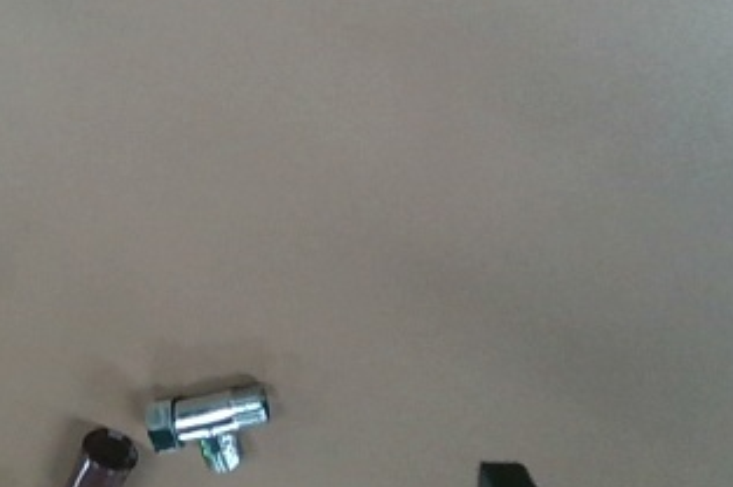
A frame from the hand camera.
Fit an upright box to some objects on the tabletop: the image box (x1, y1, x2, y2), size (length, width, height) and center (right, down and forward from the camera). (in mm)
- silver metal pipe fitting: [145, 384, 269, 473], [58, 39, 22], [-75, 91, 450] mm

